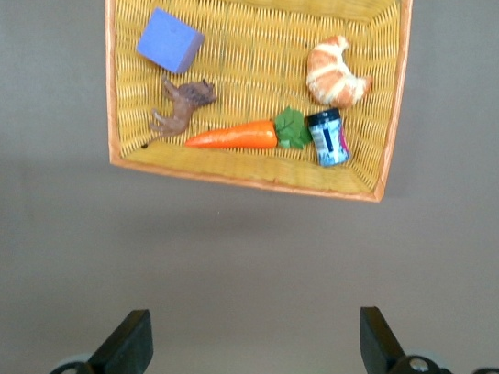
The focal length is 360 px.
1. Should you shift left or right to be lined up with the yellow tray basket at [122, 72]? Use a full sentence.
Horizontally, the yellow tray basket at [122, 72] is offset from the gripper to the left.
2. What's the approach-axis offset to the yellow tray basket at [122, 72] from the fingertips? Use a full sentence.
Along where the gripper points, the separation between its tips and the yellow tray basket at [122, 72] is 13.4 inches.
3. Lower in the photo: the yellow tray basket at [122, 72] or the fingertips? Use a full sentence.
In the photo, the fingertips appear lower than the yellow tray basket at [122, 72].
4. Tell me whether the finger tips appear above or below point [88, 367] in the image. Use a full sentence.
The finger tips appear above point [88, 367] in the image.
